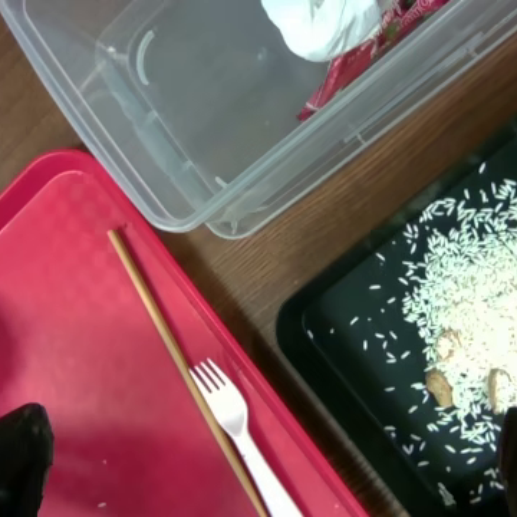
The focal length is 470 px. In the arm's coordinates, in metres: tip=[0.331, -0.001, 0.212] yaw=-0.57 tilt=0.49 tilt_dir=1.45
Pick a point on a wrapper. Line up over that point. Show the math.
Wrapper: at (343, 30)
Going straight down, the gripper lands at: (351, 312)
Offset right in the picture ~ -0.002 m
Offset up in the picture ~ 0.168 m
Picture right, in the arm's axes = (cos(yaw), sin(yaw)) = (cos(-0.57), sin(-0.57)) = (0.842, -0.540)
Picture up, in the arm's axes = (-sin(yaw), cos(yaw)) = (0.540, 0.842)
Move = offset right * picture right + offset up * picture up = -0.002 * (0.842, -0.540) + 0.168 * (0.540, 0.842) = (0.089, 0.143) m
Goal = tip + move = (0.331, -0.001) + (0.089, 0.143) = (0.420, 0.142) m
Length of the move = sqrt(0.089**2 + 0.143**2) = 0.168 m
Lined up already (within 0.02 m)? 0.168 >= 0.02, so no
